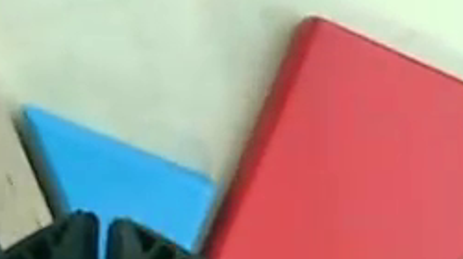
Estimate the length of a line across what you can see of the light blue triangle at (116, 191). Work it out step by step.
True span ≈ 3.1 cm
Edges: (33, 157), (203, 226)
Apparent span = √((203 − 33)² + (226 − 157)²) = 183 px
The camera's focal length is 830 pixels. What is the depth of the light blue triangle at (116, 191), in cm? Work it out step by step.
Distance from the camera = focal length × true span / apparent span = 830 × 3.1 / 183 = 14.1 cm
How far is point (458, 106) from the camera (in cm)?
14.3
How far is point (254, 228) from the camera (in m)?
0.14
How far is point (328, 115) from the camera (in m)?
0.14
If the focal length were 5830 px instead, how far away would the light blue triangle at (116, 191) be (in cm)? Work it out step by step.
Distance from the camera = focal length × true span / apparent span = 5830 × 3.1 / 183 = 98.8 cm
